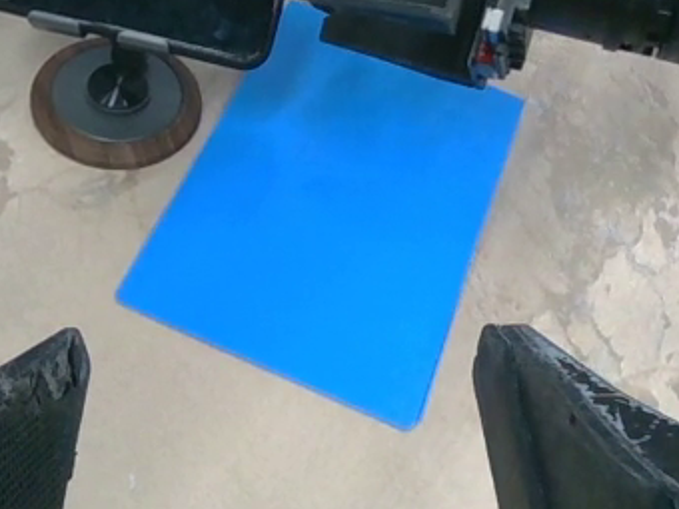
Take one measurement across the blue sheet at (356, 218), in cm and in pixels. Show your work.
True size ≈ 15.8 cm
Opposite edges: (204, 151), (467, 267)
Size in the image = √((467 - 204)² + (267 - 151)²) = 287 px
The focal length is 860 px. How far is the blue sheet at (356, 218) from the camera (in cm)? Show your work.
Depth = focal length · true size / size in the image = 860 · 15.8 / 287 = 47.3 cm
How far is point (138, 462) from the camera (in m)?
0.379
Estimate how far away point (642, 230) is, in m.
0.518
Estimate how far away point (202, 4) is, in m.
0.414
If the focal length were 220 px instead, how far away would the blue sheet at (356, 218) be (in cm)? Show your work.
Depth = focal length · true size / size in the image = 220 · 15.8 / 287 = 12.1 cm
